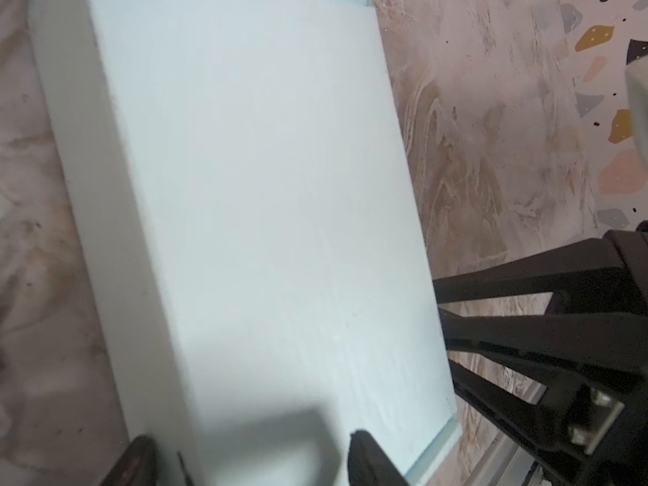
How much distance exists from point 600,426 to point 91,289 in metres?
0.163

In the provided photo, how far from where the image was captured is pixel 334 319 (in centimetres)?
10.8

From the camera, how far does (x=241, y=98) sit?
0.093 m

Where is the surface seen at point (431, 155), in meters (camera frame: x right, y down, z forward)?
(0.063, -0.050, 0.253)

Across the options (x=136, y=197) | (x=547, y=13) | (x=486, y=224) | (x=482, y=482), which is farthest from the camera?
(x=547, y=13)

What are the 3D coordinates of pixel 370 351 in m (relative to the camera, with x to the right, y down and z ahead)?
(0.012, 0.030, 0.118)

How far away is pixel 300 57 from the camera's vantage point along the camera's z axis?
112 mm

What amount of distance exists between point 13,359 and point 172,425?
43mm

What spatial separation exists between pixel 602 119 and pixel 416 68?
0.512 m

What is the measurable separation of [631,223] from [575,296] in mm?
580

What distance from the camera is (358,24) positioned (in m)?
0.136

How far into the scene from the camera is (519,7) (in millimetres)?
428

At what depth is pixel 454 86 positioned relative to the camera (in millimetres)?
289

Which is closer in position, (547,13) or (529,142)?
(529,142)

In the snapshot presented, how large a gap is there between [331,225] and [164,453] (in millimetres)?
70

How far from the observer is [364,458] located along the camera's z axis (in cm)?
8.7

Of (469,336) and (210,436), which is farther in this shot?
(469,336)

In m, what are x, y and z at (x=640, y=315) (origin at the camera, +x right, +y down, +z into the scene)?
(0.100, 0.022, 0.146)

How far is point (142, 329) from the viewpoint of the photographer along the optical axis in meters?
0.080

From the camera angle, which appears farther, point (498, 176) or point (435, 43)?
point (498, 176)

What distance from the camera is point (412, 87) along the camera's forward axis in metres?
0.243

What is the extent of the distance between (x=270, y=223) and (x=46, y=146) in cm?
6.3

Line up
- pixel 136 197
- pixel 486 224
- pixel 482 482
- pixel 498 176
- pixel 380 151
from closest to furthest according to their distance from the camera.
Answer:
pixel 136 197
pixel 380 151
pixel 482 482
pixel 486 224
pixel 498 176
